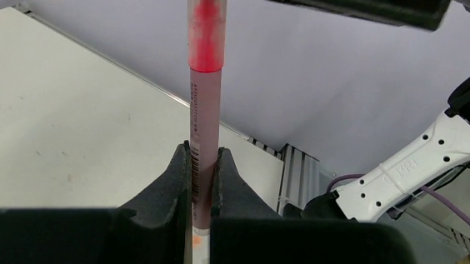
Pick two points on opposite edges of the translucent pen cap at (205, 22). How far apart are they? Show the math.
True size ≈ 1.1 cm
Opposite edges: (188, 22), (225, 22)
Apparent size = 225 - 188 = 37 px
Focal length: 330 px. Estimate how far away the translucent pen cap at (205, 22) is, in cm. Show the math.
Depth = focal length * true size / apparent size = 330 * 1.1 / 37 = 9.8 cm
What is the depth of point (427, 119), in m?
0.679
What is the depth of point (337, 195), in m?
0.485
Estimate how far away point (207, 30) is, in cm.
10.1
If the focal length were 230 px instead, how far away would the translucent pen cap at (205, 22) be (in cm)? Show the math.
Depth = focal length * true size / apparent size = 230 * 1.1 / 37 = 6.8 cm
